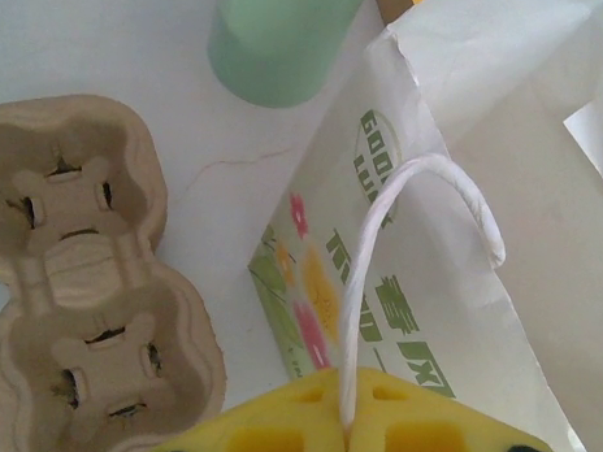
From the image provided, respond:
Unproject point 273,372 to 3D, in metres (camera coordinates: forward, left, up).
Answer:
(0.360, 0.019, -0.101)

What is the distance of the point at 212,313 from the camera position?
0.364 metres

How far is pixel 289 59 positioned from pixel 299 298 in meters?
0.190

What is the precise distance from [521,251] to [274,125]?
0.782 ft

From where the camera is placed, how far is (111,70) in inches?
16.01

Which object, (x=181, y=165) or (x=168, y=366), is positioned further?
(x=181, y=165)

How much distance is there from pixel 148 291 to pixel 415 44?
0.668 ft

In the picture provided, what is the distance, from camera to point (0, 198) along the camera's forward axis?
29.4cm

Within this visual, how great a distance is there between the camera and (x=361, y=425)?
71 millimetres

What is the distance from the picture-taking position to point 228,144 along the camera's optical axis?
41.0 centimetres

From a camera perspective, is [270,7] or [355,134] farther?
[270,7]

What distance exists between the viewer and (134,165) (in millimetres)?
306

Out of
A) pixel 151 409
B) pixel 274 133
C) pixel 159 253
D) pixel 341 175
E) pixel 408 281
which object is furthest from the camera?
pixel 274 133

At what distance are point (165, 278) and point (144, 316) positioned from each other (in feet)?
0.128

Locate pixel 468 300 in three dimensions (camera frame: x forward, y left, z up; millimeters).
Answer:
(124, -41, -18)

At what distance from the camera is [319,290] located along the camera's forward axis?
0.777 feet

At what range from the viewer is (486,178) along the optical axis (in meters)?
0.258

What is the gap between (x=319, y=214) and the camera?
0.212 m

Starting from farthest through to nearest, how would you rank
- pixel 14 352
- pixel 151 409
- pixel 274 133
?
pixel 274 133 → pixel 151 409 → pixel 14 352

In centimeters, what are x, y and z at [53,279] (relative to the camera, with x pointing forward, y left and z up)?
(27.4, 12.7, -2.8)

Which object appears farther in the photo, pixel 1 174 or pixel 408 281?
pixel 1 174

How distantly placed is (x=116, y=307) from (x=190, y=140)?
158 millimetres

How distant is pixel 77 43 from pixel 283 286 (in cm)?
26.7
